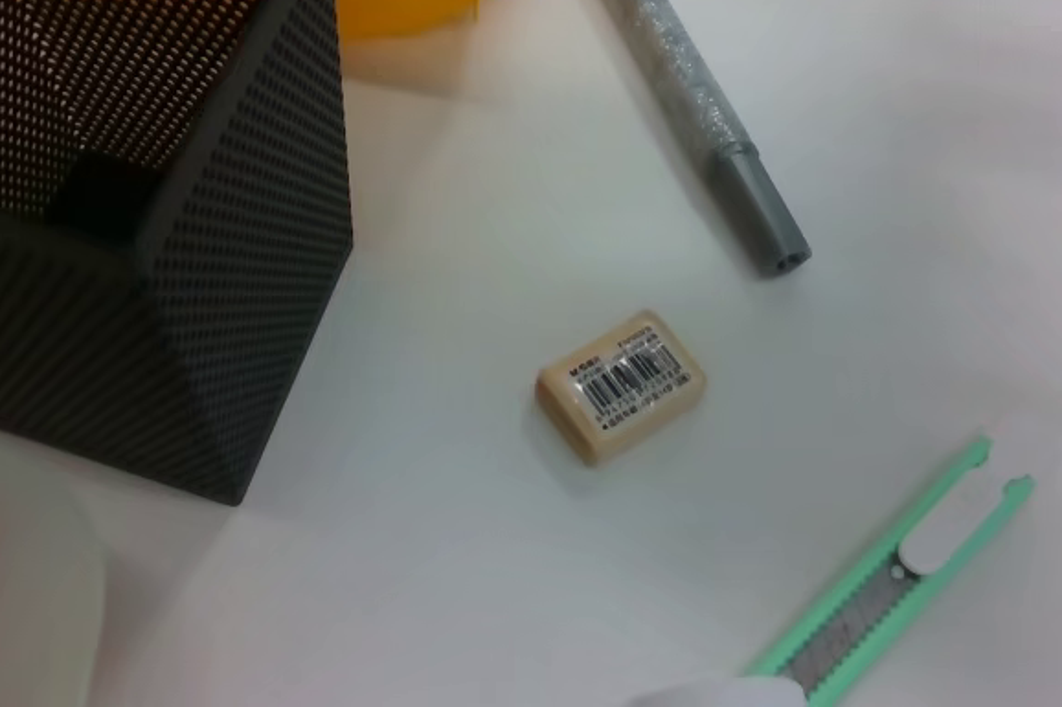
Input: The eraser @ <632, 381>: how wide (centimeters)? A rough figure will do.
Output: 2 cm.
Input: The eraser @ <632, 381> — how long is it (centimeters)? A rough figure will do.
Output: 3 cm.
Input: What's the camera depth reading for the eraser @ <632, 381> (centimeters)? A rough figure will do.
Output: 25 cm.
